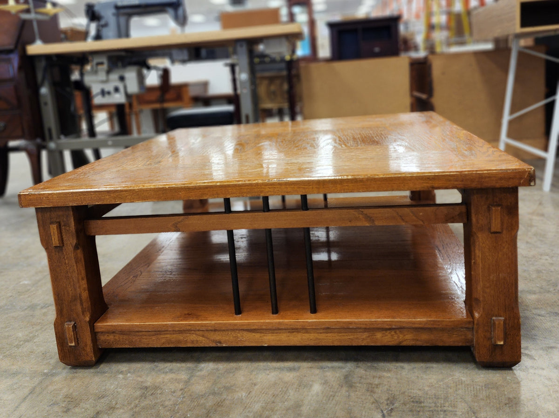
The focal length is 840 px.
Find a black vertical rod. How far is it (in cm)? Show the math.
Position in the image: (308, 258)
Endpoints: (303, 194), (313, 313)
Apparent size = √((313 - 303)² + (313 - 194)²) = 119 px
Real size ≈ 25.8 cm
Depth = focal length × real size / apparent size = 840 × 25.8 / 119 = 182.1 cm
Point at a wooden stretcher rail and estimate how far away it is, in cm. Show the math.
Position in the image: (280, 220)
Endpoints: (87, 226), (464, 212)
Apparent size = √((464 - 87)² + (226 - 212)²) = 377 px
Real size ≈ 79.1 cm
Depth = focal length × real size / apparent size = 840 × 79.1 / 377 = 176.2 cm
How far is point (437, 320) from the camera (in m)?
1.75
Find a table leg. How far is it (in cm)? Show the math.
Position in the image: (493, 275)
Endpoints: (488, 189), (496, 365)
Apparent size = √((496 - 488)² + (365 - 189)²) = 176 px
Real size ≈ 35.9 cm
Depth = focal length × real size / apparent size = 840 × 35.9 / 176 = 171.3 cm
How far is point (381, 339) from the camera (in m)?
1.78
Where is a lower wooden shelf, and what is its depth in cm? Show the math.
Position in the image: (346, 291)
Endpoints: (105, 297), (463, 283)
Apparent size = √((463 - 105)² + (297 - 283)²) = 358 px
Real size ≈ 83.2 cm
Depth = focal length × real size / apparent size = 840 × 83.2 / 358 = 195.2 cm
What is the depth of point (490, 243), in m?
1.69
